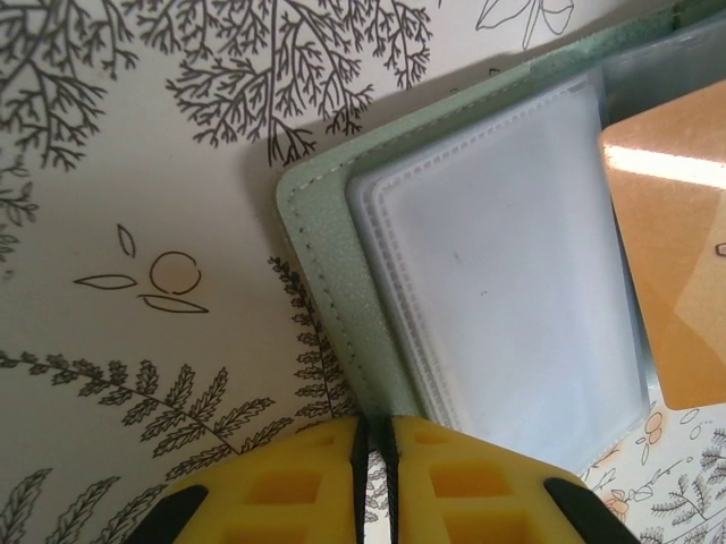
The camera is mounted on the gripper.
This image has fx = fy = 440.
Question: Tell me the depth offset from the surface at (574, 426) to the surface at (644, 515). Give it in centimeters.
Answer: 5.6 cm

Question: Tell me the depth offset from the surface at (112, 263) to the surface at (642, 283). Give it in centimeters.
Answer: 3.8 cm

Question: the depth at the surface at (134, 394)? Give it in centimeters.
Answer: 7.2 cm

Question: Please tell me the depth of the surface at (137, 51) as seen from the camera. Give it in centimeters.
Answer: 6.1 cm

